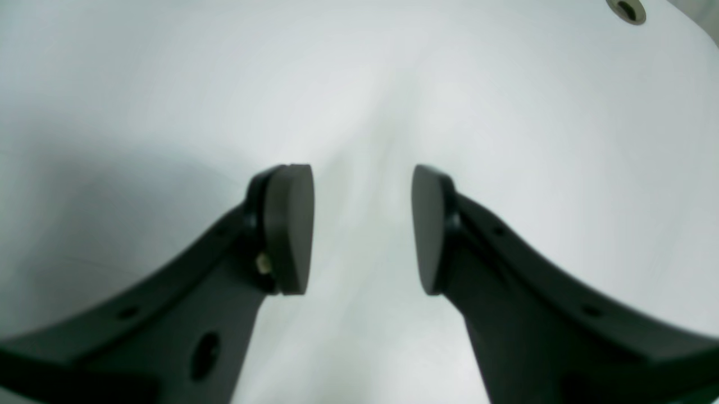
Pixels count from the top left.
Relative to the camera, the point at 313,322 sits at a depth of 23.0 centimetres.
In camera coordinates, the point at 318,321 has a depth of 23.1 centimetres.
Measured from the camera, the point at 413,365 is 23.6 centimetres away.
The point at 397,350 appears at a camera distance of 23.7 centimetres.
The point at 3,100 appears at a camera distance of 22.5 centimetres.
Relative to the camera, the point at 419,375 sits at a depth of 23.4 centimetres.
The range from the camera to the point at 171,142 is 24.5 centimetres.
